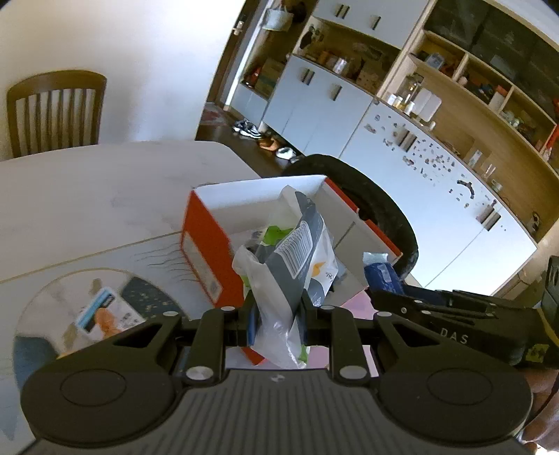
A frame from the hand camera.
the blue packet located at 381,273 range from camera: 0.23 m
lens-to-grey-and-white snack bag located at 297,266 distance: 0.13 m
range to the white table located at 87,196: 0.36 m
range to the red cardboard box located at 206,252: 0.32 m
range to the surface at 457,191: 1.49 m
